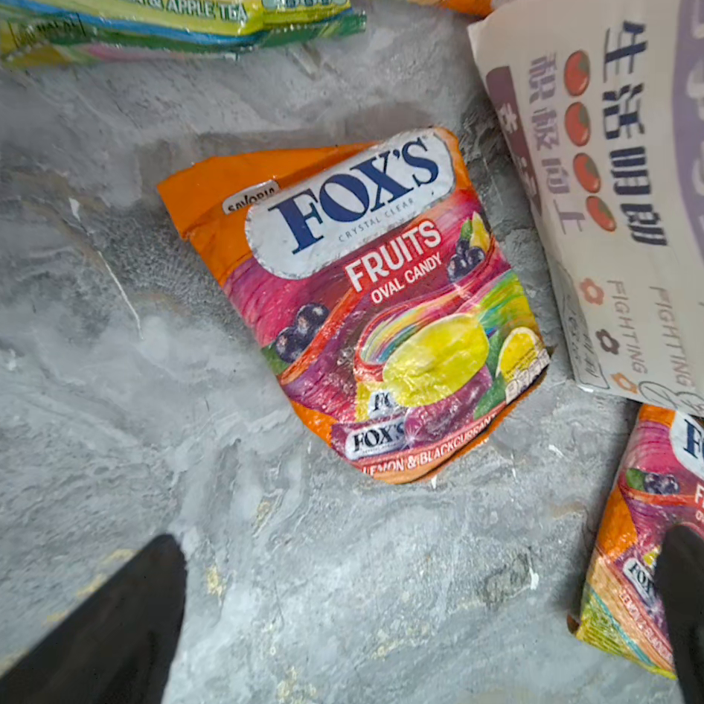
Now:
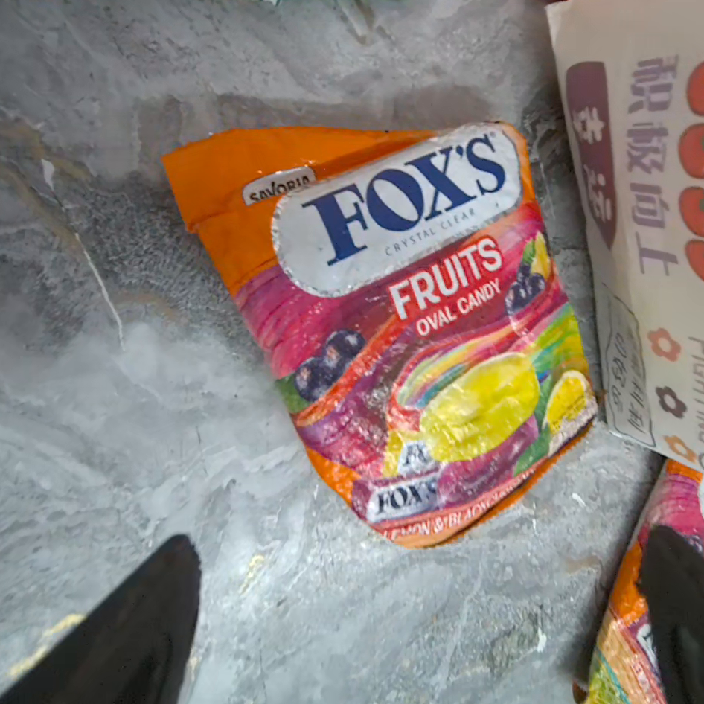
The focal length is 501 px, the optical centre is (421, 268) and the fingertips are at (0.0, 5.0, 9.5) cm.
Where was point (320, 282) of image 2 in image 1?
[287, 267]
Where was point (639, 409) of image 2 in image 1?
[591, 356]
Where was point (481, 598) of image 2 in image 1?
[469, 539]
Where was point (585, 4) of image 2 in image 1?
[494, 21]
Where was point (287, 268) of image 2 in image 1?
[260, 259]
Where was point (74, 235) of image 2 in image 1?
[97, 253]
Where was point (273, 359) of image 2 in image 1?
[257, 333]
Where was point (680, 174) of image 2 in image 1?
[569, 145]
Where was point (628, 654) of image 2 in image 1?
[616, 585]
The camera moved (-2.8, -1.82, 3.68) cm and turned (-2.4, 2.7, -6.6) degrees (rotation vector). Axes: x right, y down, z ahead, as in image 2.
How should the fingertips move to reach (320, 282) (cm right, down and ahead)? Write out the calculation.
Same point in image 1: (287, 267)
Lens distortion: small
Corrected for the turn = (287, 267) rotated by (2.4, -2.7, 6.6) degrees = (263, 229)
Shift in x = 263 - 320 = -57 px
Pixels from centre = 263 - 421 = -158 px
Depth = (focal length × move right - pixels from centre × move ahead) / shift = (501 × (-2.8) - (-158) × 3.68) / (-57) = (-1402.8 - (-581.44)) / (-57) = -821.36 / (-57) = 14.4 cm
Right of the camera = (x - centre x) × depth / focal length = (320 - 421) × 14.4 / 501 = -2.9 cm
Down from the camera = (y - centre y) × depth / focal length = (282 - 268) × 14.4 / 501 = 0.4 cm
From the fingertips = (right, down, depth) - fingertips = (-2.9, 0.4, 14.4) - (0.0, 5.0, 9.5) = (-2.9, -4.6, 4.9) cm
Between the fingers? no
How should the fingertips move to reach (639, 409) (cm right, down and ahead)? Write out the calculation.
Same point in image 1: (591, 356)
Lens distortion: small
Corrected for the turn = (591, 356) rotated by (2.4, -2.7, 6.6) degrees = (554, 351)
Shift in x = 554 - 639 = -85 px
Pixels from centre = 554 - 421 = 133 px
Depth = (focal length × move right - pixels from centre × move ahead) / shift = (501 × (-2.8) - 133 × 3.68) / (-85) = (-1402.8 - 489.44) / (-85) = -1892.24 / (-85) = 22.3 cm
Right of the camera ≈ 9.7 cm
Down from the camera ≈ 5.9 cm
From the fingertips = (right, down, depth) - fingertips = (9.7, 5.9, 22.3) - (0.0, 5.0, 9.5) = (9.7, 0.9, 12.8) cm
Between the fingers? no
